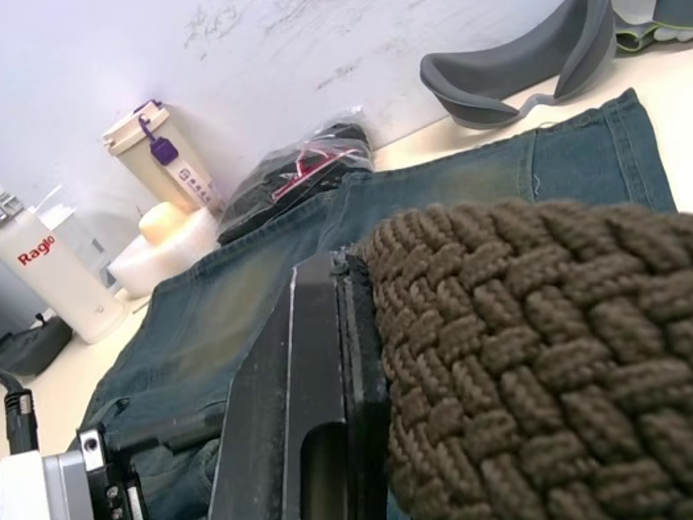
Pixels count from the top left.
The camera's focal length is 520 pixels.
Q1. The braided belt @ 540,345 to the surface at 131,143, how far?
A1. Roughly 27.0 inches.

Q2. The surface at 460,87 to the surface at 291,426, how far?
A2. Roughly 22.1 inches.

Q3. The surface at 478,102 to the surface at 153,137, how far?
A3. Roughly 15.8 inches.

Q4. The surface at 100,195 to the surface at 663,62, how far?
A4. Roughly 30.0 inches.

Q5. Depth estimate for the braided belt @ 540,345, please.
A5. The depth is 2.3 inches.

